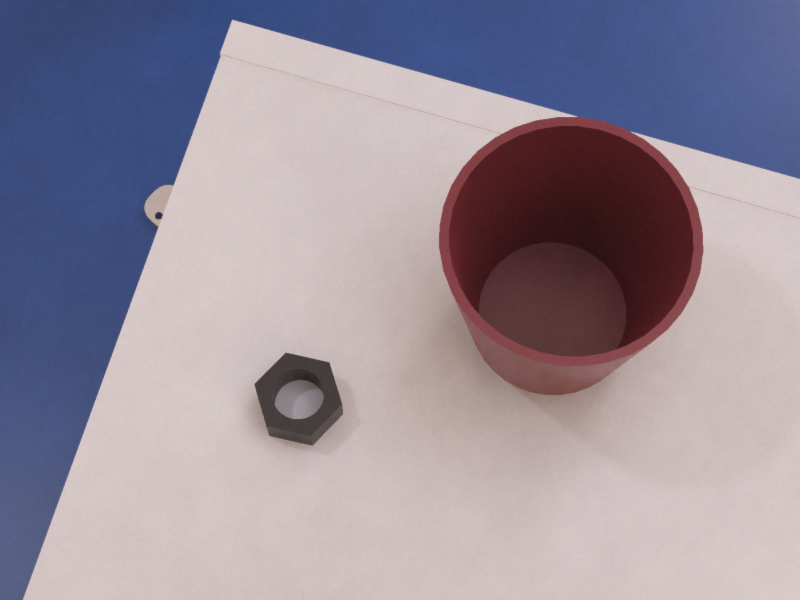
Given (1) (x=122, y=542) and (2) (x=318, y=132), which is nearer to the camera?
(1) (x=122, y=542)

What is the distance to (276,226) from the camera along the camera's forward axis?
67.3 centimetres

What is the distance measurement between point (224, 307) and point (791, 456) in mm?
196

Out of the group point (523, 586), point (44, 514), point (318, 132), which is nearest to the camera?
point (523, 586)

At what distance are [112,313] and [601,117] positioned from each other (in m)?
0.262

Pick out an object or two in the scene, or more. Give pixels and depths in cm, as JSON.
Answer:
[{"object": "nut", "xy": [288, 374], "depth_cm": 64.7}]

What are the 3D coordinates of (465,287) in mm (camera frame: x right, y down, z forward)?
(21, -4, 624)

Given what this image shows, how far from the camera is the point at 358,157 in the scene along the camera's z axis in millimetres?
681

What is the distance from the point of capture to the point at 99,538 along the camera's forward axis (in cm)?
64.0

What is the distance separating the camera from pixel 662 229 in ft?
2.016

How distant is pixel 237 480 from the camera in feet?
2.119

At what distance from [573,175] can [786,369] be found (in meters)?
0.102

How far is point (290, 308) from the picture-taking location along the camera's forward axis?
66.4cm

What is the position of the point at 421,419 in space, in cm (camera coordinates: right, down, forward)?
(0.7, 4.0, 65.2)

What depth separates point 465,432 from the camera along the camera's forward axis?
2.136 ft

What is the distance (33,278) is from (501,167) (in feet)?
1.335

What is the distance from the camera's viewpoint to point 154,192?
3.173ft

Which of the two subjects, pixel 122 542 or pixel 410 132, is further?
pixel 410 132
